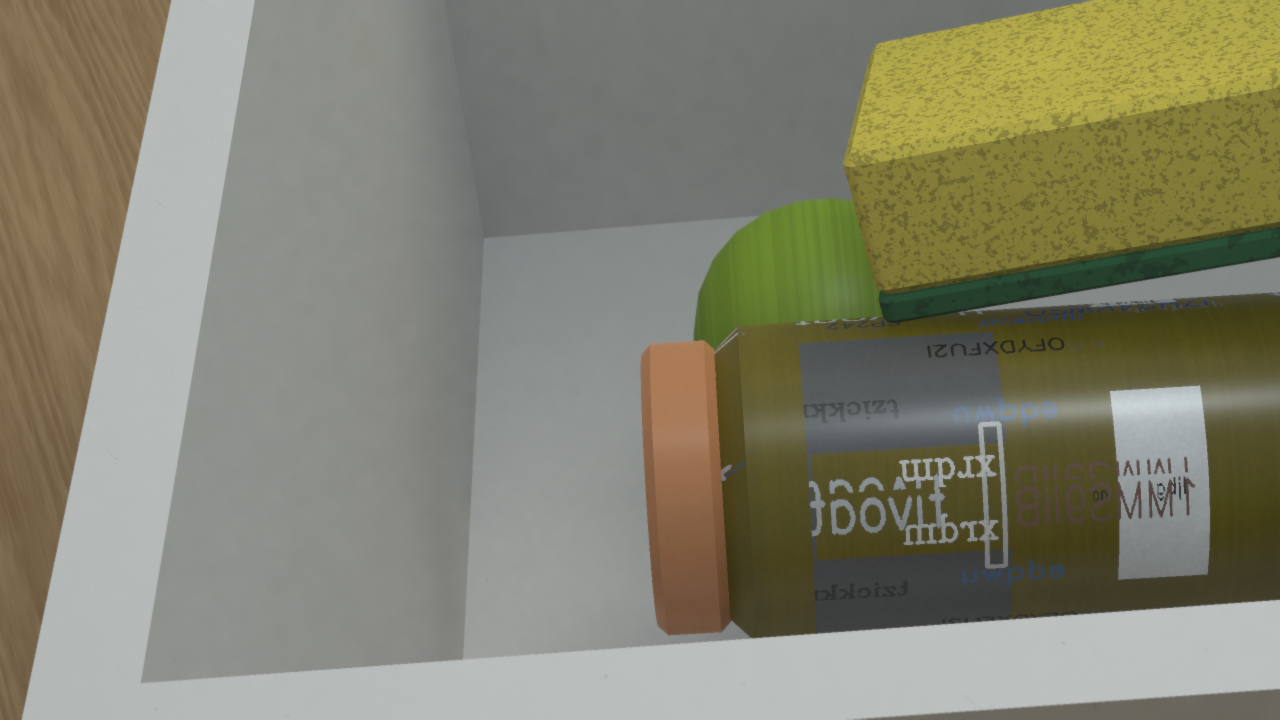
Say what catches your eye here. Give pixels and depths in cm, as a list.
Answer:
- jar (965, 466): 53.8 cm

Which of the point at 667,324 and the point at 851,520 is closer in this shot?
the point at 851,520

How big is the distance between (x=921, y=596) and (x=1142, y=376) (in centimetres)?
6.1

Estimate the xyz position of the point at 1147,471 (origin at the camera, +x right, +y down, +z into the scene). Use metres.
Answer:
(0.098, 0.022, 0.537)

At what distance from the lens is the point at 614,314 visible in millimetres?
697

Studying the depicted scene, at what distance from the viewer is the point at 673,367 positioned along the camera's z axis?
0.556m

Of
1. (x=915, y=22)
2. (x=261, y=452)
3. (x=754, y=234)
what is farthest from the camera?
(x=915, y=22)

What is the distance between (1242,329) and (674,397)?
0.113 m

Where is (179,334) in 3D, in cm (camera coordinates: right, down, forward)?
(-6.0, -0.3, 36.3)

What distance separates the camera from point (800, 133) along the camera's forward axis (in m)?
0.704

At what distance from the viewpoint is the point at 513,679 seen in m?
0.311

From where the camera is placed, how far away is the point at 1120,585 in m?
0.547

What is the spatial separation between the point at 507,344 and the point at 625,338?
0.030 meters

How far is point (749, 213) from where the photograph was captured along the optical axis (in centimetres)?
72.1

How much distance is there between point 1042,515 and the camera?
0.539 meters

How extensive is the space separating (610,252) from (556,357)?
42mm

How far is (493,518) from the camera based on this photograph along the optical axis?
0.645 meters

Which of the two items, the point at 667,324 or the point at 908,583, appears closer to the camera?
the point at 908,583
